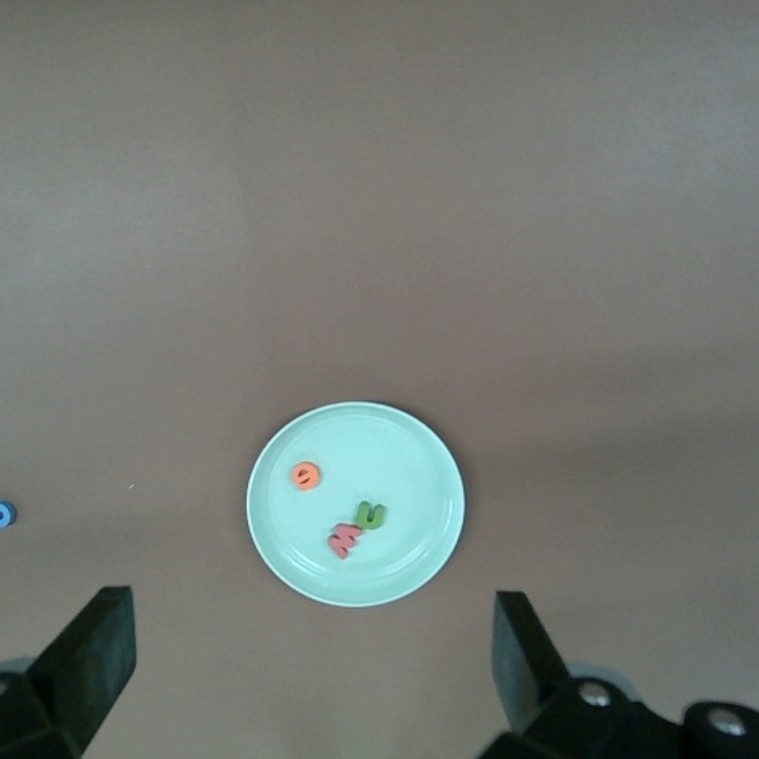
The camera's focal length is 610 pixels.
**how far till the fingertips are even with the blue plate at 375,454
(in cm)**
About 39.9 cm, forward only.

**Can you see if the blue plate at 375,454 is left of the fingertips?**
No

